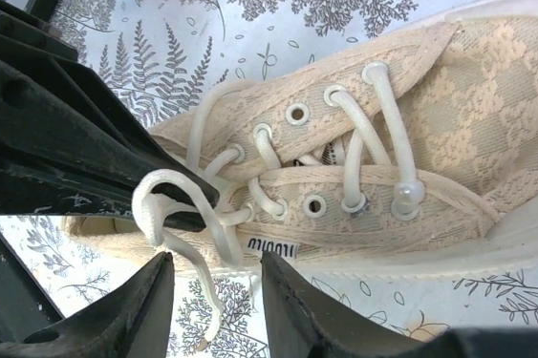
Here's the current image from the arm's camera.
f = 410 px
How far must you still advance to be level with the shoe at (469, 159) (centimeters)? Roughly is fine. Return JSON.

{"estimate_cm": 3}

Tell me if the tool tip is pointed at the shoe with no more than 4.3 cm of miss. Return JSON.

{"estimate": false}

